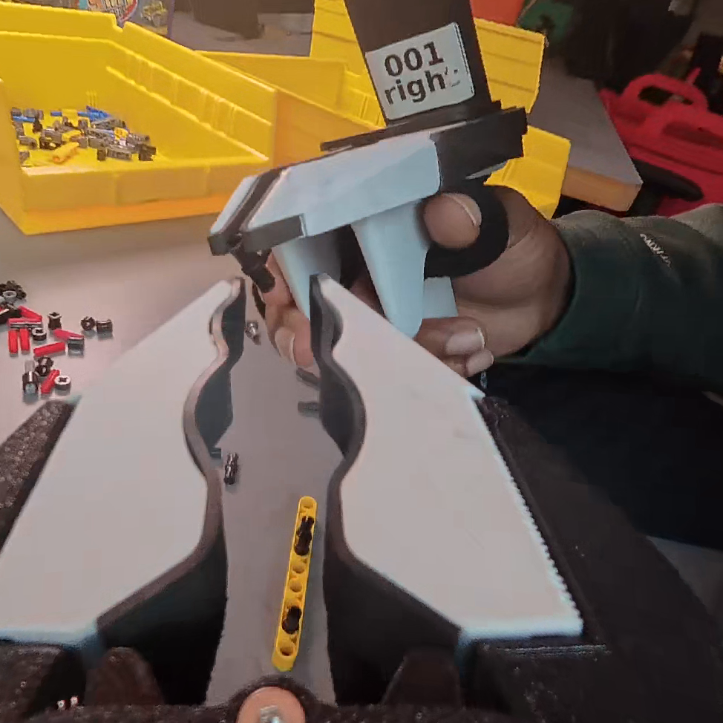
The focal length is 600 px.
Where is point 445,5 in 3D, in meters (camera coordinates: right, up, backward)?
(0.029, 0.135, -0.229)

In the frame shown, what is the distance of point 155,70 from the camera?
55.3 centimetres

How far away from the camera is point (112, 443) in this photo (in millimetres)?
83

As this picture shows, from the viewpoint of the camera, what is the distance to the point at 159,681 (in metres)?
0.057

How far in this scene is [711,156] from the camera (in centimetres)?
111.9

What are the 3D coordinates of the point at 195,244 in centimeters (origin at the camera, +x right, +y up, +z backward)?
(-13.0, 8.8, -43.7)

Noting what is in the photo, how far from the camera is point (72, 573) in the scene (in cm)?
6.6

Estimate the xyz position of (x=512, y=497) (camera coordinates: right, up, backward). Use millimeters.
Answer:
(19, -18, -83)

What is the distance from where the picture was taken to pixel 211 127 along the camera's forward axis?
515 mm

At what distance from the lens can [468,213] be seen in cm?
17.7

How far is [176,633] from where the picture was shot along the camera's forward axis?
70 mm

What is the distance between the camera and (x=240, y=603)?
216 millimetres
